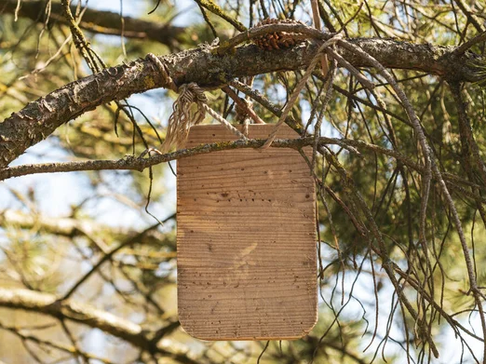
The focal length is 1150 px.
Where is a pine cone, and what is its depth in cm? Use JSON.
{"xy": [276, 36], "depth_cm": 110.8}
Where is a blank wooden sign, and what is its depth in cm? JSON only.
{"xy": [246, 240], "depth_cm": 113.1}
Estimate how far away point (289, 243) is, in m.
1.131
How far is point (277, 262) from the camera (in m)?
1.126
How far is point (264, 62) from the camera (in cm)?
111.7
